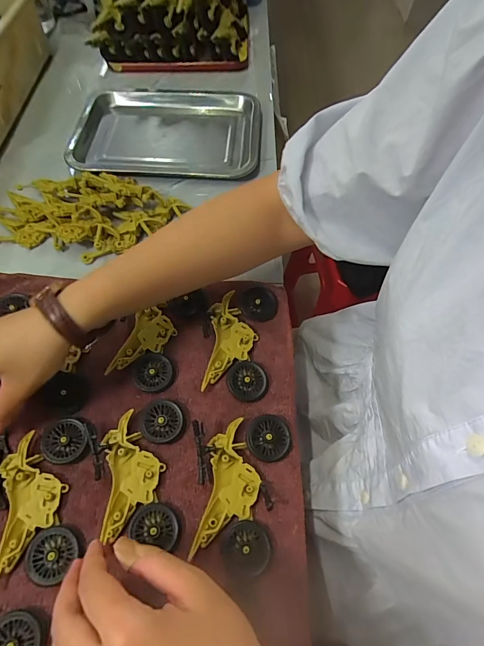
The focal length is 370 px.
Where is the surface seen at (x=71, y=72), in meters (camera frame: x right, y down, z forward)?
(-0.285, -0.417, 0.612)

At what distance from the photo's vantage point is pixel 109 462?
0.983 feet

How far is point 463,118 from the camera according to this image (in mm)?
203

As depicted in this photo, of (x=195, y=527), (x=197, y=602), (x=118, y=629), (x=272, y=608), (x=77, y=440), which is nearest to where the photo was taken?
(x=118, y=629)

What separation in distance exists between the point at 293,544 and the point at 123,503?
135mm

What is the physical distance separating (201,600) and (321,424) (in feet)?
0.83

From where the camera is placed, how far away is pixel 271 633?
0.24m

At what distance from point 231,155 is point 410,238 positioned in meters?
0.34

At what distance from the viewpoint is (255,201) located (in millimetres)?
315

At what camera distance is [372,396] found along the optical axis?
0.33 meters

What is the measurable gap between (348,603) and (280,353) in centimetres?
23.0

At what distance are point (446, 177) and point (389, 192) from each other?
38 millimetres

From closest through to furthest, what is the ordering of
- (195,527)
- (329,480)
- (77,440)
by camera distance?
(195,527) < (77,440) < (329,480)

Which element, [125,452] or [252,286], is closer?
[125,452]

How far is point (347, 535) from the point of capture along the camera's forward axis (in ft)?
1.06

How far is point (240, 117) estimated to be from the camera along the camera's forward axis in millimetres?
553

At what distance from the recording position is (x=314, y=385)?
0.48 meters

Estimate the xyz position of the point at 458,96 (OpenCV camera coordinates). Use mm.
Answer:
(115, -120, 194)

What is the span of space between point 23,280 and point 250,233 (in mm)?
259

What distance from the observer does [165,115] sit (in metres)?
0.55

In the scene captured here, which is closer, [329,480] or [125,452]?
[125,452]

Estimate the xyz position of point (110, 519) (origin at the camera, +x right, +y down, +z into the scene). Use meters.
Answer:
(-0.101, 0.151, 0.282)
